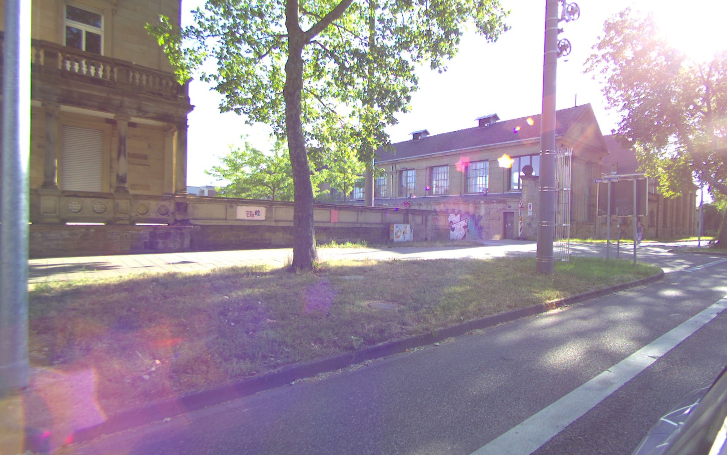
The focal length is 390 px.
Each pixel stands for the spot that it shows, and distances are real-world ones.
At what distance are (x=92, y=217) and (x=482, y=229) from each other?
86.1 feet

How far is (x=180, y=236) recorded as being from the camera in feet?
40.8

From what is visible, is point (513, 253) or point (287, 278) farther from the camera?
point (513, 253)

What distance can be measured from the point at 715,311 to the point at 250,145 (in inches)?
819

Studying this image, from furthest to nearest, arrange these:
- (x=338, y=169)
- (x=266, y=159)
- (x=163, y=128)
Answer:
(x=338, y=169) → (x=266, y=159) → (x=163, y=128)

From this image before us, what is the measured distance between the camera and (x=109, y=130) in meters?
12.8

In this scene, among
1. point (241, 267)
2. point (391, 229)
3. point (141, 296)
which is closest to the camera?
point (141, 296)

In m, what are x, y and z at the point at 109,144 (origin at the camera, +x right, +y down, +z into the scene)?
(-8.41, -2.63, 12.79)

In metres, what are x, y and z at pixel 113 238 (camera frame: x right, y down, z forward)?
(-7.30, 0.30, 11.29)

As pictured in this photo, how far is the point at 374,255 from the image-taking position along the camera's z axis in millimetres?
11425

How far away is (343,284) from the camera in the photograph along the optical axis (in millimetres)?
7470

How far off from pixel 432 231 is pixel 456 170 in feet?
60.7

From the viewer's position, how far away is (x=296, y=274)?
838 centimetres

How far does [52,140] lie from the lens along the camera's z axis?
10.4 m

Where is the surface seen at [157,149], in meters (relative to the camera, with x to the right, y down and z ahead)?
(-7.31, -2.64, 13.69)

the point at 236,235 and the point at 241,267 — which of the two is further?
the point at 236,235

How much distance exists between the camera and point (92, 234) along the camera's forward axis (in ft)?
36.0

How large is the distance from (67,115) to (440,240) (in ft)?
50.8

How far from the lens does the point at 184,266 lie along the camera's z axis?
8.98 m

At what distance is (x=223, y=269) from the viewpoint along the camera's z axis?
861 cm

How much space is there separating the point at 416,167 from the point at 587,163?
15807mm

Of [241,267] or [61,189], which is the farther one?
[61,189]

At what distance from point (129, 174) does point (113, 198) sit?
2088 millimetres
